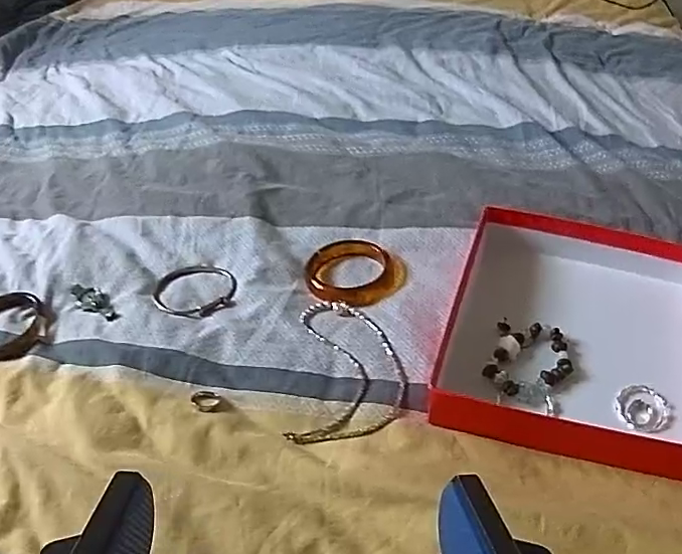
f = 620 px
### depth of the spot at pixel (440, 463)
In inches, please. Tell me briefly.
Along the camera's viewing axis, the spot at pixel (440, 463) is 14.3in out.

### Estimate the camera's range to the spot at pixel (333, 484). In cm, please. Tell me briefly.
Seen from the camera, the spot at pixel (333, 484) lies at a depth of 35.2cm.

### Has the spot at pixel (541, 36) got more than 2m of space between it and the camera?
no

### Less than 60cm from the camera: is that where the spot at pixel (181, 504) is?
yes

